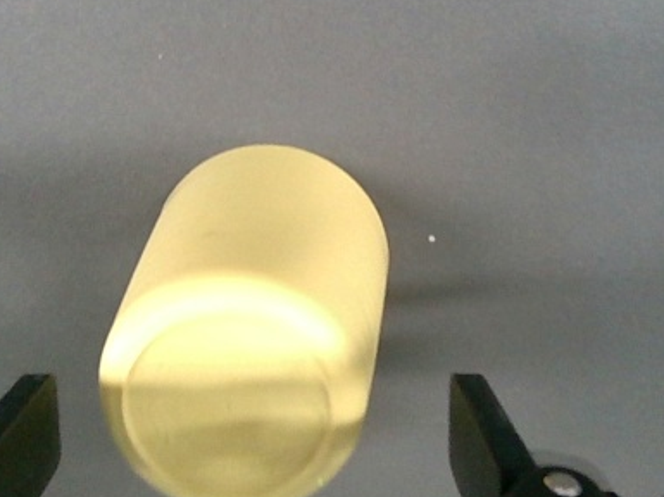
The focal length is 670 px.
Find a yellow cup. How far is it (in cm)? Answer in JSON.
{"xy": [245, 332], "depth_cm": 13.3}
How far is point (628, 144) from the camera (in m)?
0.205
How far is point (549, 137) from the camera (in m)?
0.206
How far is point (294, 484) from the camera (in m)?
0.140
